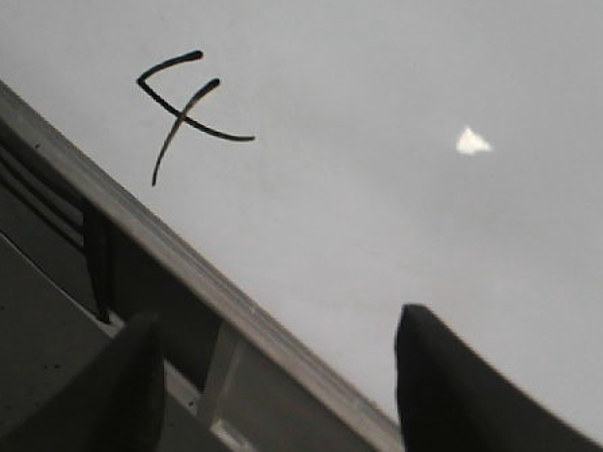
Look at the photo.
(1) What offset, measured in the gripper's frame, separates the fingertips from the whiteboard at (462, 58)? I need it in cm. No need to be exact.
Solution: 8 centimeters to the right; 2 centimeters up; 20 centimeters forward
